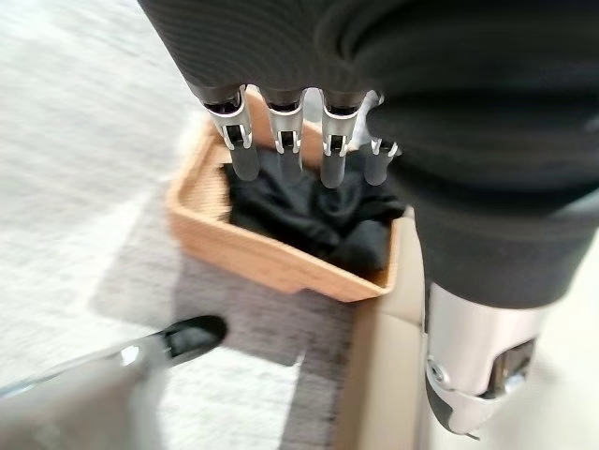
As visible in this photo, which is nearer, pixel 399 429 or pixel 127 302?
pixel 399 429

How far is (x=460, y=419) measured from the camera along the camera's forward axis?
0.278ft

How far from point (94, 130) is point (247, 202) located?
0.395 metres

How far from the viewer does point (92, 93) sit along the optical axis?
621 mm

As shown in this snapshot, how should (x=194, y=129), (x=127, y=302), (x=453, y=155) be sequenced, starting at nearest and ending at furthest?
(x=453, y=155), (x=127, y=302), (x=194, y=129)

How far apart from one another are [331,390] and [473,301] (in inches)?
24.61

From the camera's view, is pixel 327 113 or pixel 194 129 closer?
pixel 327 113

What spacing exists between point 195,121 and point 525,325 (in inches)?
30.66

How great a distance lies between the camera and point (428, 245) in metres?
0.065

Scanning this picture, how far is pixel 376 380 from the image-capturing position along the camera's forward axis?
43.7 cm

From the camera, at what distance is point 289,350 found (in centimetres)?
60.3

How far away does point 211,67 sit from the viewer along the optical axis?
8.2cm

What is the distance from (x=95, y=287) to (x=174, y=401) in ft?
0.791

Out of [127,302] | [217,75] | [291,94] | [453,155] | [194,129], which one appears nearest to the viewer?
[453,155]

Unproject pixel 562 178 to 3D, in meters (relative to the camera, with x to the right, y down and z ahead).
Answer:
(0.040, -0.010, 0.046)

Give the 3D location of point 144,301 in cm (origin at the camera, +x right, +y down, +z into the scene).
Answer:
(-29.8, 10.6, 52.9)

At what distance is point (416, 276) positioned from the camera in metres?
0.511

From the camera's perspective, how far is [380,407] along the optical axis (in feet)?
1.367

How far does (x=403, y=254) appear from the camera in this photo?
529 mm

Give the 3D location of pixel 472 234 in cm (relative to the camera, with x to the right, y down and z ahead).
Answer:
(3.1, -0.2, 5.4)

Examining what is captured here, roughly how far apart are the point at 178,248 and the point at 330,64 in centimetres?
58.2

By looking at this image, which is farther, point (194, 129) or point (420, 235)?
point (194, 129)

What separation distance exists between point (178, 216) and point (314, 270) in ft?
0.711
